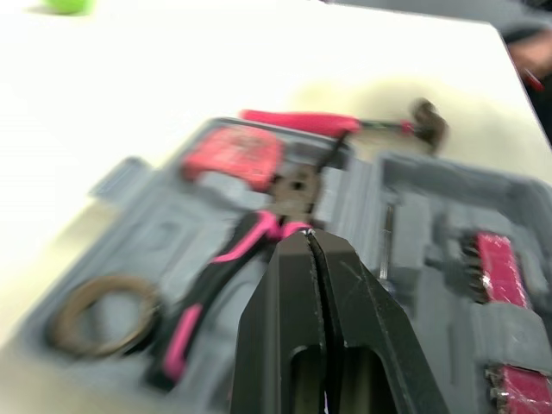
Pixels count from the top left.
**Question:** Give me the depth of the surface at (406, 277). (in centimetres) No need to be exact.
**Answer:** Estimated at 17cm.

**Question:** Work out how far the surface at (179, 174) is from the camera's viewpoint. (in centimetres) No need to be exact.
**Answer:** It's about 22cm away.

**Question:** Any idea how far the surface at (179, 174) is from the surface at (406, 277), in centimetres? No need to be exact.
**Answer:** Estimated: 15cm.

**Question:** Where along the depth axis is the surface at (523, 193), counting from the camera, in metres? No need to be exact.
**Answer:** Depth: 0.22m.

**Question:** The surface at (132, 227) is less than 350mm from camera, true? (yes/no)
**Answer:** Yes.

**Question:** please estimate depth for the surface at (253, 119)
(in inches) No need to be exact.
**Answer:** Somewhere near 12in.

